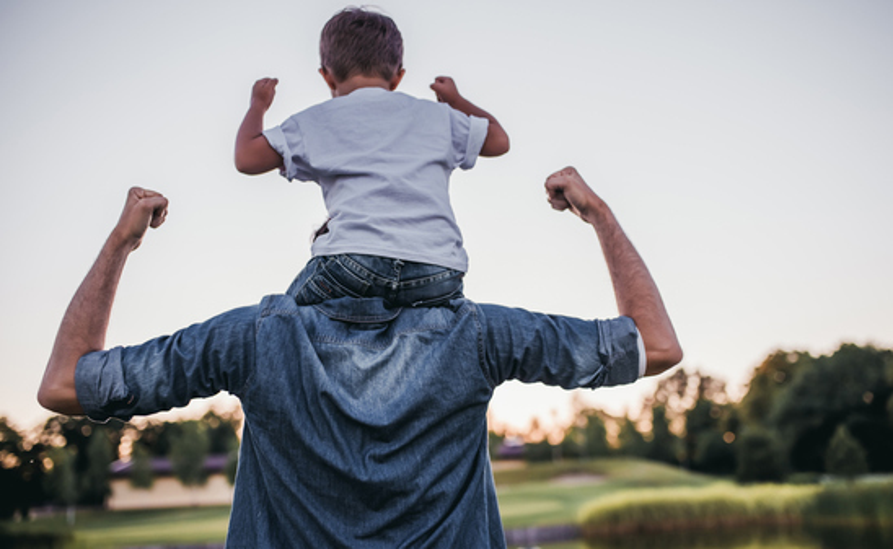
dist the boy seen at x=375, y=168 to the man seen at x=360, y=388 = 34 cm
camera range to the white t-shirt seen at x=383, y=171 = 162 cm
depth to pixel x=447, y=365 = 150 cm
the boy seen at x=375, y=168 distance from lens = 162 cm
